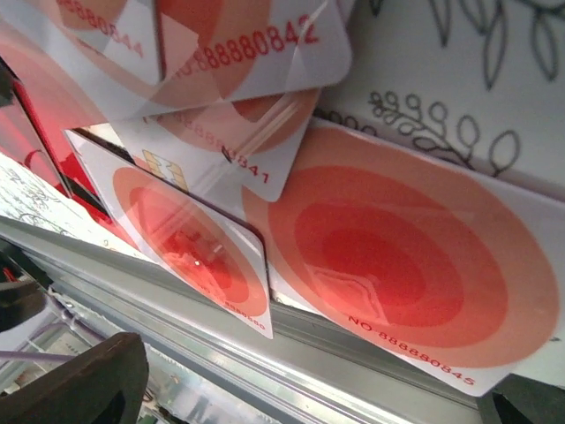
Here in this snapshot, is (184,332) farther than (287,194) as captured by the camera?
Yes

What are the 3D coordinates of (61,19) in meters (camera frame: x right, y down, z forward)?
(-0.035, -0.031, 0.063)

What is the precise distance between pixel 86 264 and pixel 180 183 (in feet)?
0.592

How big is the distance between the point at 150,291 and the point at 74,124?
111mm

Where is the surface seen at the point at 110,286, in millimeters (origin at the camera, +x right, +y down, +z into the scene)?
(-92, 40, 209)

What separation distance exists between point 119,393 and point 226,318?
68mm

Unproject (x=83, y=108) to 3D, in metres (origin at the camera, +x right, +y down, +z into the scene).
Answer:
(-0.042, -0.022, 0.082)

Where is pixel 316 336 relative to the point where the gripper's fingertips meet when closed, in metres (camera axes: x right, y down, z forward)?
(0.004, 0.006, 0.028)

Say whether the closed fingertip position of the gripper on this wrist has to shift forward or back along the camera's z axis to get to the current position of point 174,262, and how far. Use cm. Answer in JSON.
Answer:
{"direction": "forward", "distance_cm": 2.7}

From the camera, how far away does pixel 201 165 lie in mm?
71

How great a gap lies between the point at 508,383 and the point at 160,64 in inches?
3.36

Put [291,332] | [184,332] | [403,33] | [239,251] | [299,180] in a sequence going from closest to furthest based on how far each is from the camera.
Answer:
[403,33] → [299,180] → [239,251] → [291,332] → [184,332]

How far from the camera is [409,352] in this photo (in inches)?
2.94

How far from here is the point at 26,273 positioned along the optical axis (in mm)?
367

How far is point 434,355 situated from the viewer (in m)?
0.070

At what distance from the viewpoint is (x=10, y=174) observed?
176 millimetres

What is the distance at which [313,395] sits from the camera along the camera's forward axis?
0.133 metres

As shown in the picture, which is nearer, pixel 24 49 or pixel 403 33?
pixel 403 33

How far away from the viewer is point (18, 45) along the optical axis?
0.258 feet

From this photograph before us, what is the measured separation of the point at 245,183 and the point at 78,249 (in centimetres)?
21.6

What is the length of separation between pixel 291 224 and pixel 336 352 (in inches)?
2.59

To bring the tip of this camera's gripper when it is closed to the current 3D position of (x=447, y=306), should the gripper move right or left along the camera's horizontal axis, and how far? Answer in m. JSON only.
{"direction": "right", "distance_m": 0.019}

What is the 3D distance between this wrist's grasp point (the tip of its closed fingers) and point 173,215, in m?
0.048

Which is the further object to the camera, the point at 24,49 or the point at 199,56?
the point at 24,49

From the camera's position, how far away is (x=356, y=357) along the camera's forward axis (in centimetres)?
11.1

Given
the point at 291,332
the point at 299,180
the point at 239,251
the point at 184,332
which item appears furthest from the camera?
the point at 184,332

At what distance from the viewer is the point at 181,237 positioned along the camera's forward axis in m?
0.103
